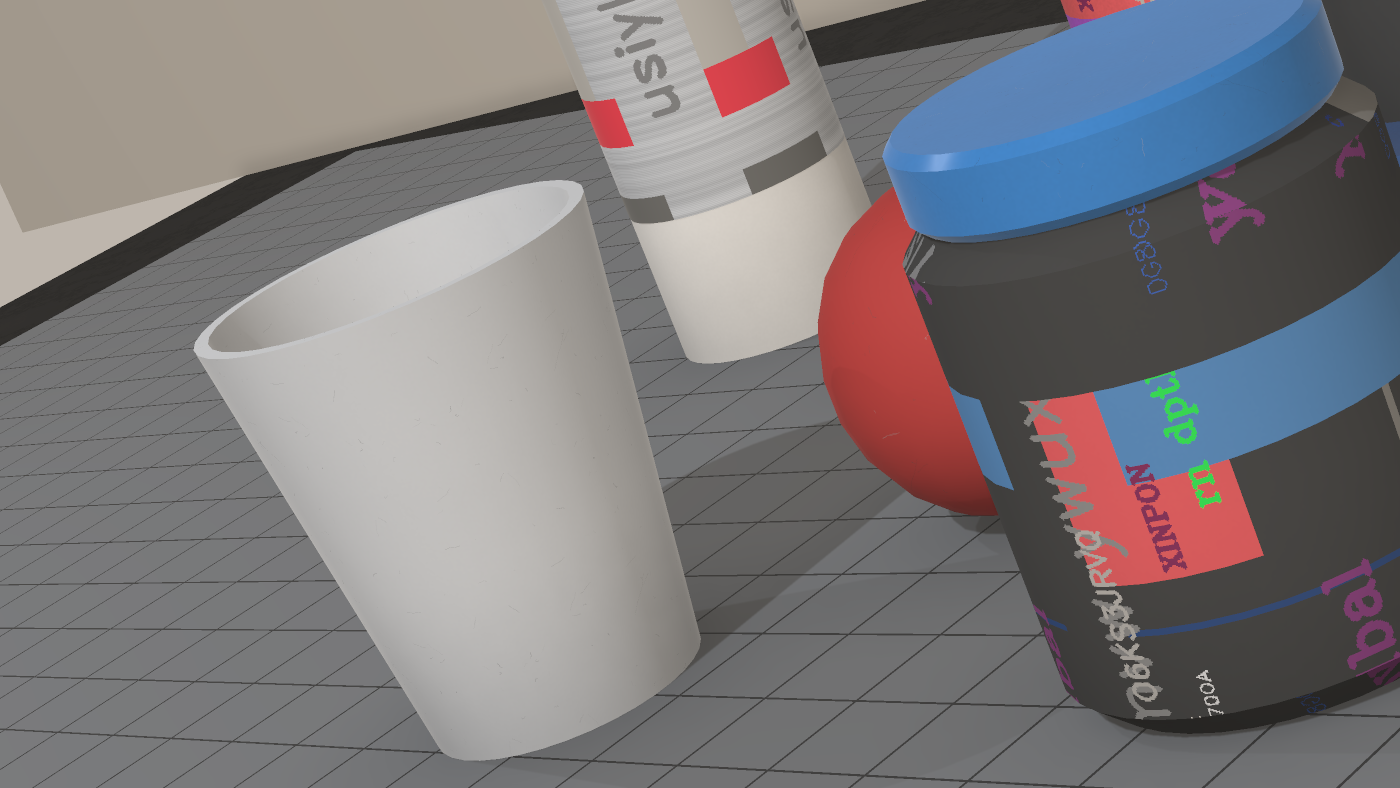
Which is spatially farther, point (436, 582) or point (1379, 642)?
point (436, 582)

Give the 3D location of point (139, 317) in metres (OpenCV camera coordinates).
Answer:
(-0.208, -0.028, 1.225)

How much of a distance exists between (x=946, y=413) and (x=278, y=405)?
125 mm

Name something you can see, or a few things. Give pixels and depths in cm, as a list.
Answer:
- cup (472,464): 61.2 cm

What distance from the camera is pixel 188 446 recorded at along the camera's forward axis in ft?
3.261

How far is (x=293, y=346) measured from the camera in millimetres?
604

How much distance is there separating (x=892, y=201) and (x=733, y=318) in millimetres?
206

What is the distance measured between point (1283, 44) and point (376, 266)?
0.774 ft

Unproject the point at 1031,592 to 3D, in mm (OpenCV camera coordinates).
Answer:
(54, 33, 541)

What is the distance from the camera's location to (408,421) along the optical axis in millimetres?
607

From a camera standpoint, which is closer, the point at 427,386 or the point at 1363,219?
the point at 1363,219

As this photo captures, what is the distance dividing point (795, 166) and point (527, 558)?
238mm

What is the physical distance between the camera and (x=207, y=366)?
626mm

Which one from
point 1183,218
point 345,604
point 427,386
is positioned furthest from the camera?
point 345,604

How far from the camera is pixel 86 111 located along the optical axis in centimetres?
601.0

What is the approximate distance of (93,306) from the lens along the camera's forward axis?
128.4cm

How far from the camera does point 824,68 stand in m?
1.172

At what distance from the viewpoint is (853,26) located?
4971 millimetres
